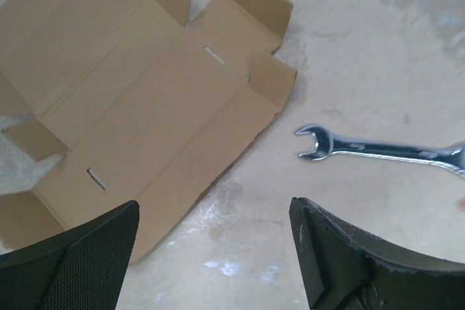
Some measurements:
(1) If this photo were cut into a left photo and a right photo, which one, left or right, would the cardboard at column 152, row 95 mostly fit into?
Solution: left
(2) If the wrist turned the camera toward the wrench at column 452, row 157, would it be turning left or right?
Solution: right
